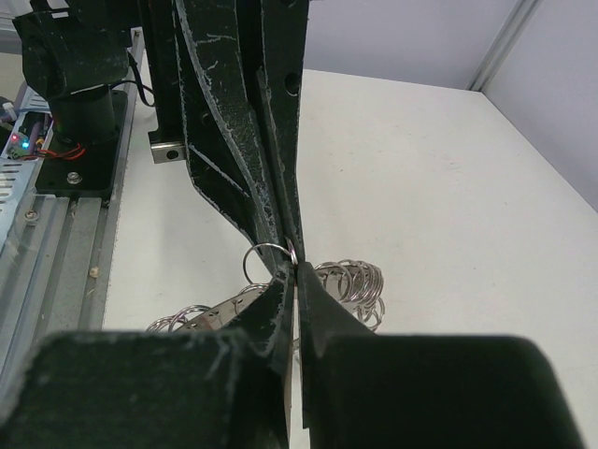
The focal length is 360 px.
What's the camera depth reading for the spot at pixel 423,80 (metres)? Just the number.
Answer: 0.812
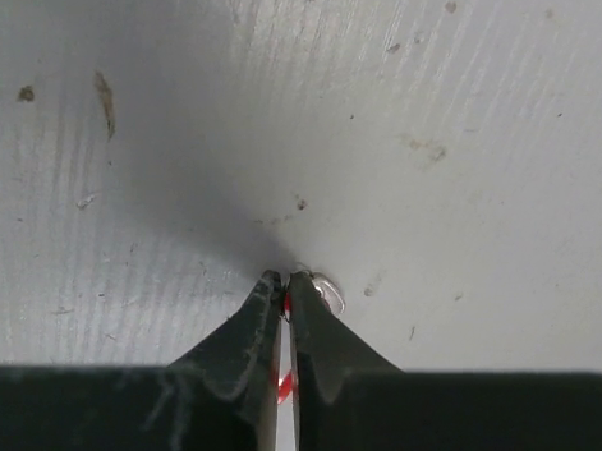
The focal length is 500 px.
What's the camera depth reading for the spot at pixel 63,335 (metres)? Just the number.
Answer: 0.141
